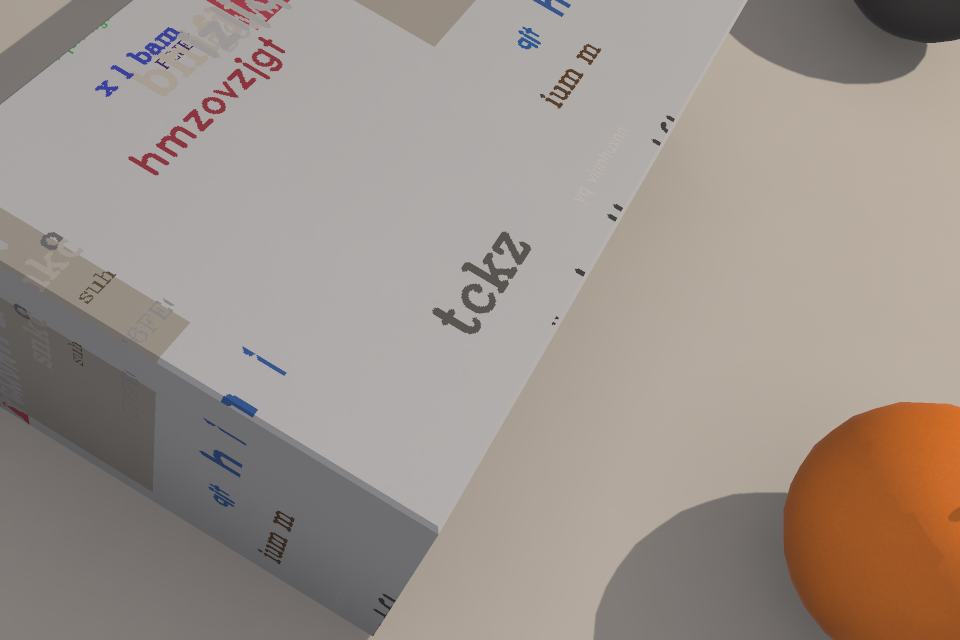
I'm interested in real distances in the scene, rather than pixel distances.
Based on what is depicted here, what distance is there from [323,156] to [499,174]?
3.6cm

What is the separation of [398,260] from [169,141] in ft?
0.159

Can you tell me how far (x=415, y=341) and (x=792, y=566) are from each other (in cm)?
10.6

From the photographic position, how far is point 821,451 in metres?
0.233

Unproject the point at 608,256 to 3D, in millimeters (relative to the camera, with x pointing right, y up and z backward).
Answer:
(36, 18, -292)

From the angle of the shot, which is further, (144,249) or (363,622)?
(363,622)

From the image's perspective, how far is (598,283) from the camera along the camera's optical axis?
0.285 meters

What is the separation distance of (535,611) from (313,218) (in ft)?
0.328

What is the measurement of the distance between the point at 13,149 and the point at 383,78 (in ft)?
0.244

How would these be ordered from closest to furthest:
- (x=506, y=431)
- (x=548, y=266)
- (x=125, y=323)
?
1. (x=125, y=323)
2. (x=548, y=266)
3. (x=506, y=431)

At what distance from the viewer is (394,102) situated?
217 millimetres

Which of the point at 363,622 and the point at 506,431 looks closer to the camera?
the point at 363,622

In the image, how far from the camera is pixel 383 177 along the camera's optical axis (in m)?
0.206

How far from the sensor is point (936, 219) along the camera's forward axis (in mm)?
338

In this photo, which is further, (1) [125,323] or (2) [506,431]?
(2) [506,431]

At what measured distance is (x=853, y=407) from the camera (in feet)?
0.939

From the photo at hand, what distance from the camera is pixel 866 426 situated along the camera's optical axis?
22.8 cm

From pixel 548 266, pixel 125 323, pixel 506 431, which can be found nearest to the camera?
pixel 125 323

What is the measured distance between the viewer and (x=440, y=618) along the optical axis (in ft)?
0.734

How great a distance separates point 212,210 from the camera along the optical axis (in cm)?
19.1

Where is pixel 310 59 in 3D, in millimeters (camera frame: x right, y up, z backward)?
(-35, 54, -218)

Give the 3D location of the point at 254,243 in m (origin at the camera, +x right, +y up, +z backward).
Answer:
(-0.041, 0.014, -0.189)

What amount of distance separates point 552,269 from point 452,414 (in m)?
0.040
